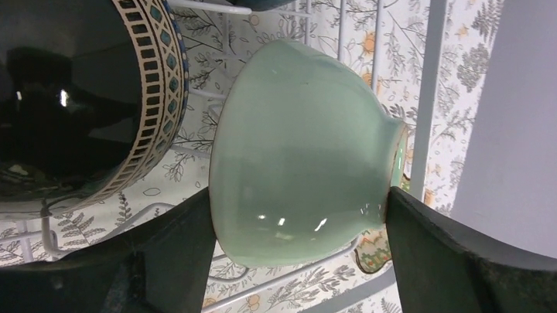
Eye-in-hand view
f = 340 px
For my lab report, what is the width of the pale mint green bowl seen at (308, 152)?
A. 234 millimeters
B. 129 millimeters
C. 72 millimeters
C. 72 millimeters

